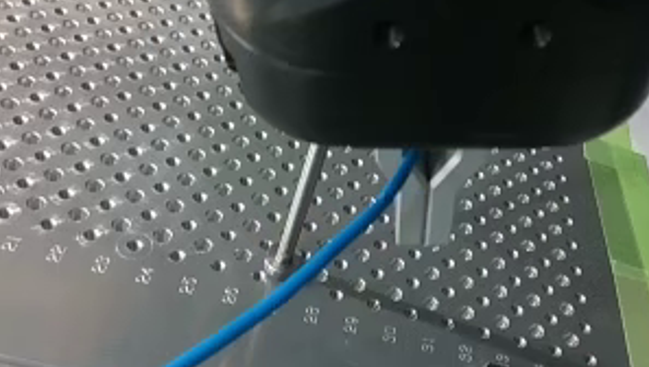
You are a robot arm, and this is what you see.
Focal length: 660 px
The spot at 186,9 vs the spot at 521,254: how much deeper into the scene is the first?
Compared with the spot at 521,254, the spot at 186,9 is farther from the lens by 8.5 cm.

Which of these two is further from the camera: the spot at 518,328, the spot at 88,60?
As for the spot at 518,328 and the spot at 88,60, the farther away is the spot at 88,60.

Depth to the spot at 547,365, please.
As far as I can tell, the spot at 547,365 is 33.1 cm from the camera.

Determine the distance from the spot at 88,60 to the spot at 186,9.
The estimated distance from the spot at 186,9 to the spot at 88,60 is 8.7 cm.

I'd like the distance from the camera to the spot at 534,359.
In this image, the depth of the spot at 534,359 is roughly 33.2 cm.

